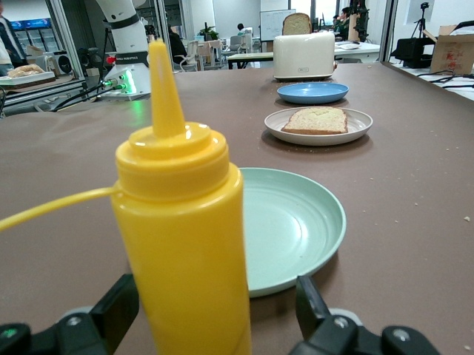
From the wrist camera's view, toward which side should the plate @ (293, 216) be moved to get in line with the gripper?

left

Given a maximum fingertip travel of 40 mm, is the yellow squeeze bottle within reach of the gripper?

no

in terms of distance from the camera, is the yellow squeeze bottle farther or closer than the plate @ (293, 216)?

closer

